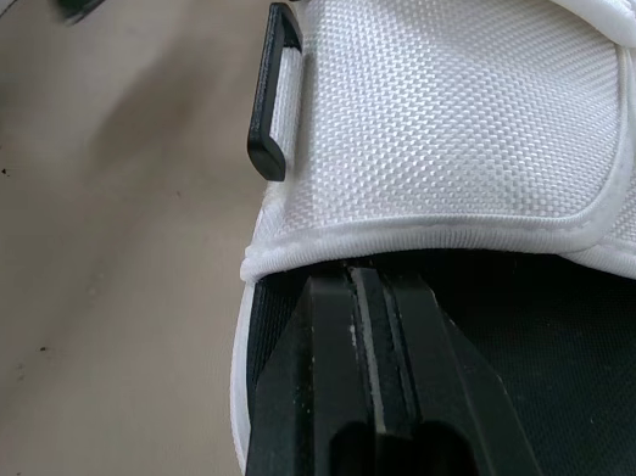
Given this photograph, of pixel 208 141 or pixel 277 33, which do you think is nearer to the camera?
pixel 277 33

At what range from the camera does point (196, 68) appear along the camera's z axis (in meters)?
0.16

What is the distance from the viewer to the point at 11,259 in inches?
4.55

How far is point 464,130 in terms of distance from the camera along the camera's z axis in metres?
0.08

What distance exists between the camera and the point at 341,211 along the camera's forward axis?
2.85 inches

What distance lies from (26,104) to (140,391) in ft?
0.33

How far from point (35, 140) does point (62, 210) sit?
0.03 meters

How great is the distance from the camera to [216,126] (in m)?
0.15

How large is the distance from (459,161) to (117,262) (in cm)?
8.5

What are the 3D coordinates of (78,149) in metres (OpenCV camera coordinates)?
(-0.069, -0.026, 0.137)

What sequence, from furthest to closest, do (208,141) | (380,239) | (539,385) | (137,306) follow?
(208,141)
(137,306)
(539,385)
(380,239)

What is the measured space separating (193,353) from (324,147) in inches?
2.19

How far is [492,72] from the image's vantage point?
0.09 m

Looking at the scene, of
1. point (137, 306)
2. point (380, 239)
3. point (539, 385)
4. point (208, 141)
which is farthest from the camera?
point (208, 141)

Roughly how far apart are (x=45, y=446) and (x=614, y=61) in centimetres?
14.1

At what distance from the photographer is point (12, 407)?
97mm

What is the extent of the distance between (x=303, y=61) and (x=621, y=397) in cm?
8.9

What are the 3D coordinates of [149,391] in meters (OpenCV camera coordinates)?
(-0.036, 0.032, 0.100)

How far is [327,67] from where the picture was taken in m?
0.09

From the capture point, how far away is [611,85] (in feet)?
0.32

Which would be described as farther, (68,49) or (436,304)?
(68,49)

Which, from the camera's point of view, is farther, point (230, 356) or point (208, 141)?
point (208, 141)

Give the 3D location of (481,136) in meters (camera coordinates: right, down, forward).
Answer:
(0.027, -0.017, 0.078)
